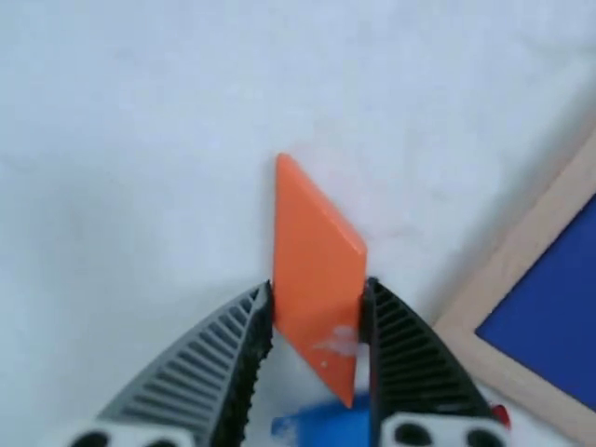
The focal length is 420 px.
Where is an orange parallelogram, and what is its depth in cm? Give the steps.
Position in the image: (319, 261)
Opposite edges: (274, 279), (364, 281)
Span in the image = √((364 - 274)² + (281 - 279)²) = 90 px
True span ≈ 2.4 cm
Distance = focal length · true span / span in the image = 420 · 2.4 / 90 = 11.2 cm
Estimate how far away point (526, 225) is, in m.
0.103
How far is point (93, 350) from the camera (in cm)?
13.5
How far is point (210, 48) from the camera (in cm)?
10.5
